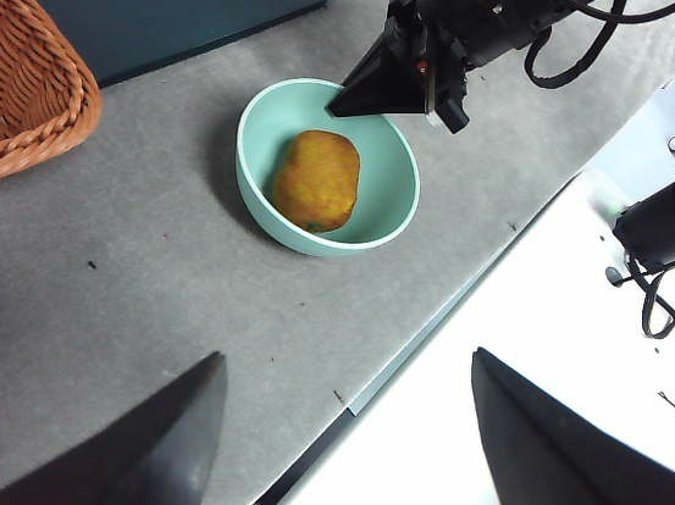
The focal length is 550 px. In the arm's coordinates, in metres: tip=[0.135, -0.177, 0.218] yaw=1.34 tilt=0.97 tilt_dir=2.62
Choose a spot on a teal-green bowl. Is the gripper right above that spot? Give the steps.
Teal-green bowl: pixel (288, 109)
Where the gripper would land: (198, 485)
Error right in the picture ≈ 0.020 m
Error up in the picture ≈ 0.228 m
Picture right, in the arm's axes = (cos(yaw), sin(yaw)) = (cos(1.34), sin(1.34)) = (0.229, 0.973)
Picture up, in the arm's axes = (-sin(yaw), cos(yaw)) = (-0.973, 0.229)
Move = error right · picture right + error up · picture up = 0.020 · (0.229, 0.973) + 0.228 · (-0.973, 0.229) = (-0.217, 0.072) m
New position = tip + move = (0.135, -0.177) + (-0.217, 0.072) = (-0.082, -0.105) m
Length of the move = √((-0.217)² + 0.072²) = 0.229 m
Lined up (within 0.02 m)? 0.229 ≥ 0.02, so no
